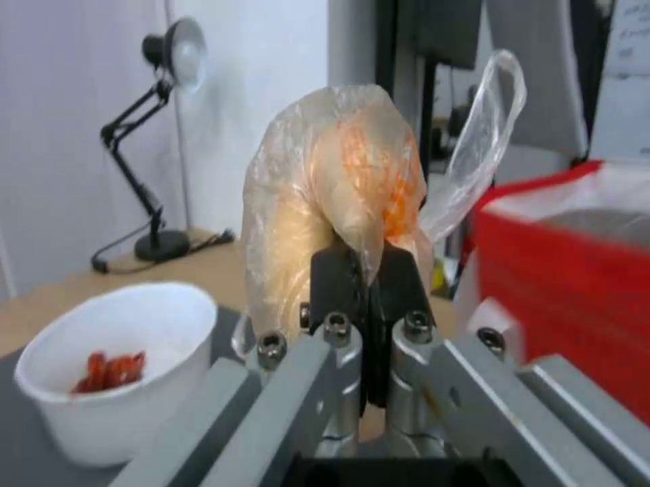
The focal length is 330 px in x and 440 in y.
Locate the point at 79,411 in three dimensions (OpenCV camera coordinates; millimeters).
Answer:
(-275, 142, 357)

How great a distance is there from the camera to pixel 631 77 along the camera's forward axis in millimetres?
1936

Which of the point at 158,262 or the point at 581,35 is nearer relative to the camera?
the point at 158,262

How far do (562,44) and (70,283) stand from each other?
1.70 metres

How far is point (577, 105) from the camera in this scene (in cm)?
128.6

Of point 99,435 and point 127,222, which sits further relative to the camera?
point 127,222

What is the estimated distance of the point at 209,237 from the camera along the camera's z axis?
0.97m

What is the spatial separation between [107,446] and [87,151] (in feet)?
2.46

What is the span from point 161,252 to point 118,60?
1.392ft

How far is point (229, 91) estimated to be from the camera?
91.5 centimetres

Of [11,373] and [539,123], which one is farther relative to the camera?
[539,123]

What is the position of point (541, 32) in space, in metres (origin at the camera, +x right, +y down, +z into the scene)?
(0.852, -0.627, 1.295)

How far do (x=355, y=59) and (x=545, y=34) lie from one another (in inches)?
36.65

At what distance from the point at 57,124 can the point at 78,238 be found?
232mm

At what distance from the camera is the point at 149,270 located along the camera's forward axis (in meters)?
0.84

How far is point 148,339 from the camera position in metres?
0.55

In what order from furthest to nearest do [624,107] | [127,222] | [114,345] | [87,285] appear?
[624,107] > [127,222] > [87,285] > [114,345]

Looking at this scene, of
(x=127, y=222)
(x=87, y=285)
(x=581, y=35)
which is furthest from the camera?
(x=581, y=35)

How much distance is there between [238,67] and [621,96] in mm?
2320

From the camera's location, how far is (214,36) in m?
0.90

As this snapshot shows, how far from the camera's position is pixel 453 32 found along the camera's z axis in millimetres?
1111

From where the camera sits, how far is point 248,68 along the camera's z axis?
869 mm

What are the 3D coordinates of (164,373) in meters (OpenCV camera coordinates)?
(-0.194, 0.118, 0.385)
